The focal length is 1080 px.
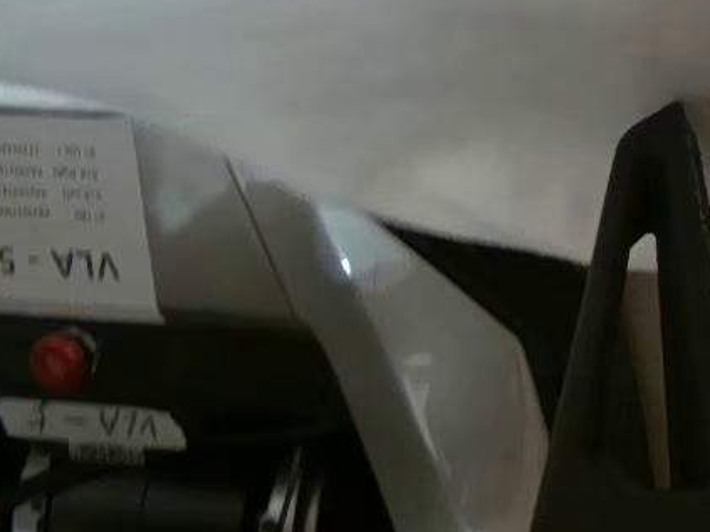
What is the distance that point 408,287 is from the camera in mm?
526

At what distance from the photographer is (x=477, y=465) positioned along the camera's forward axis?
55.1 cm

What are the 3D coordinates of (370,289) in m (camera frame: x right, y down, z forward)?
(0.009, 0.011, 0.528)

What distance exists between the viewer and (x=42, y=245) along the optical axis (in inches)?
23.01

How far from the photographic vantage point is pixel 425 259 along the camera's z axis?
520 millimetres

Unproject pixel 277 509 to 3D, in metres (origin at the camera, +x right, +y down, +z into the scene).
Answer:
(-0.040, 0.140, 0.663)

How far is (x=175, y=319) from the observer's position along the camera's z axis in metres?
0.572

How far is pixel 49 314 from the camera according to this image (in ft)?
1.965

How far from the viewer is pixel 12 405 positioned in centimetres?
63.6

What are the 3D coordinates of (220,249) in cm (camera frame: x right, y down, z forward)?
(-6.0, -0.9, 54.7)

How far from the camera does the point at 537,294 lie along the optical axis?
53.7 centimetres

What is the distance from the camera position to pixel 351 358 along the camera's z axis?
54.1cm
